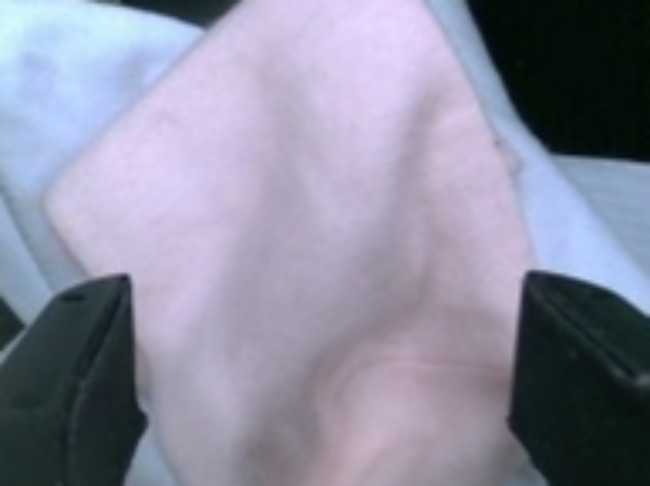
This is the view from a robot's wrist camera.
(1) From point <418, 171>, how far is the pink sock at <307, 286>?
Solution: 2.7 cm
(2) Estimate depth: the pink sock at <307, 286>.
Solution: 12.7 cm
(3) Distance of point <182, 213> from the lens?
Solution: 13.8 cm
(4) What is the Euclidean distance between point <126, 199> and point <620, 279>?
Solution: 9.0 cm
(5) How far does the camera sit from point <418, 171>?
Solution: 13.0 cm
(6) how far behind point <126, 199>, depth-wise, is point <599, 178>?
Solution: 2.6 cm
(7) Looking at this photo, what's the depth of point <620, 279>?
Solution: 13.9 cm
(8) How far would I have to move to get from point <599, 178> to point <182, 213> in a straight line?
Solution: 8.7 cm
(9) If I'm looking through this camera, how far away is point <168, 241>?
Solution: 13.8 cm
